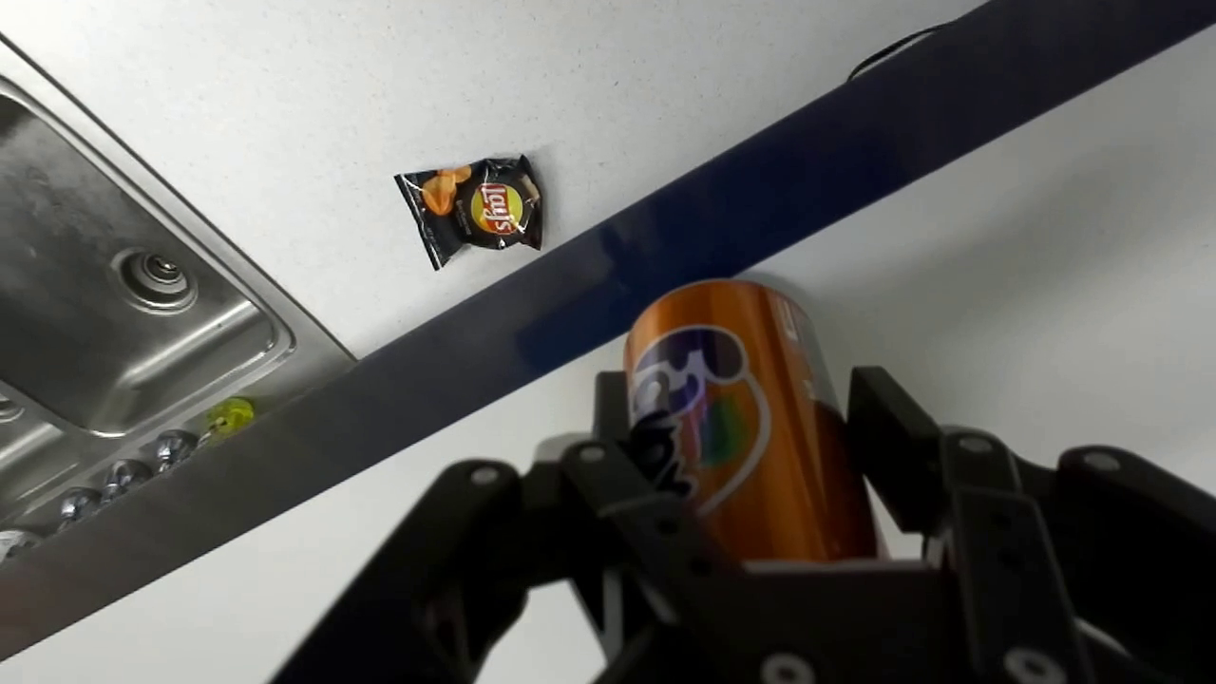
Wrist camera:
Distance of the orange can from the lens?
15.7 cm

gripper aperture needed for the drain located at (158, 286)?
9.3 cm

How far is the drain located at (158, 286) from where the picture was taken?
94.8 cm

